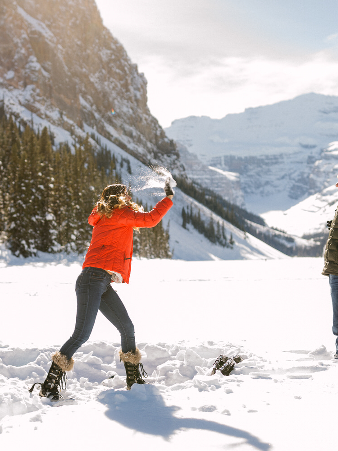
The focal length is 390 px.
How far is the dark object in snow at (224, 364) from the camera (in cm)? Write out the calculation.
Opposite edges: (210, 374), (241, 358)
Physical size ≈ 42.5 cm
Size in pixels = √((241 - 210)² + (374 - 358)²) = 35 px
Distance from the camera = focal length × physical size / size in pixels = 390 × 42.5 / 35 = 473.6 cm
